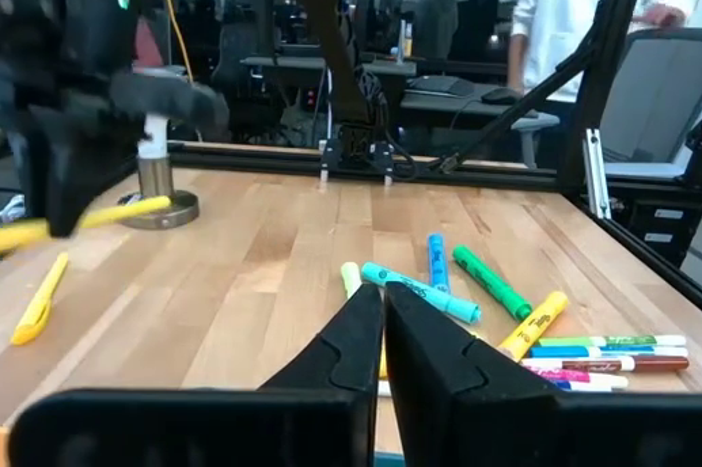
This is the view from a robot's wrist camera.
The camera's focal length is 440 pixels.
In the wrist camera image, what side-to-side and up-down translation aligns the tool tip with the yellow marker near (33, 322) (cm)? Return JSON. Positive means right and down. -> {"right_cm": -25.9, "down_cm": 13.5}
Tell me the along-axis distance from the gripper's tips to the pale green marker near (667, 340). Answer in cm. Return JSON. -> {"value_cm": 22.1}
How far laterally do the gripper fingers have to travel to be aligned with the pale green marker near (667, 340) (cm)? Return JSON. Count right as positive. -> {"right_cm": 26.6}
How far is the pale green marker near (667, 340) from the tool's pointing line, up or down, in the wrist camera image (cm)? Return JSON. Use signs: + is down. -> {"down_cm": 16.2}
What is the projected distance from the fingertips to the yellow marker near (33, 322) along the approach direction (cm)? Return JSON. -> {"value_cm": 20.3}
